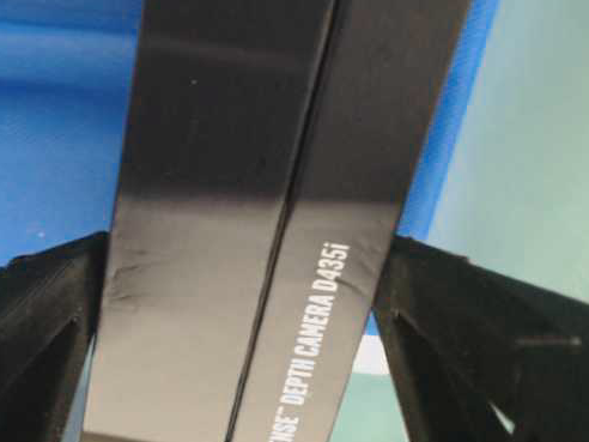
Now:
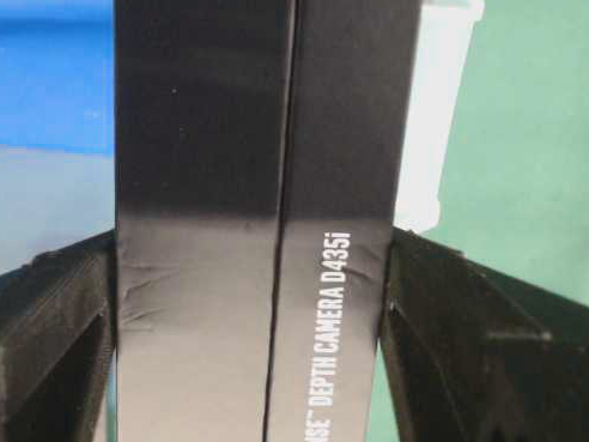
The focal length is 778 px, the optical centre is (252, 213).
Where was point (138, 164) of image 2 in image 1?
moved
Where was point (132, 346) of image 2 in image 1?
moved
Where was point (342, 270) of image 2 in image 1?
moved
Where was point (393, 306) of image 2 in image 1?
moved
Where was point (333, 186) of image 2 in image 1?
moved
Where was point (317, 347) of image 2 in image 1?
moved
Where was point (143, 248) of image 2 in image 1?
moved
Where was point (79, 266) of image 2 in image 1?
on the gripper
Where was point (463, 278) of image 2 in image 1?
on the gripper
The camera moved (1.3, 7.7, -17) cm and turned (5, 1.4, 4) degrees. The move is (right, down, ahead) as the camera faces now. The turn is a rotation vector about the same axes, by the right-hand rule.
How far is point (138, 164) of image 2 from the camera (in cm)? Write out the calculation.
In image 1: it moved, so can't triangulate
Estimated depth ≈ 13.2 cm
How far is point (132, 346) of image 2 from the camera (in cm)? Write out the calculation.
In image 1: it moved, so can't triangulate
Estimated depth ≈ 14.5 cm
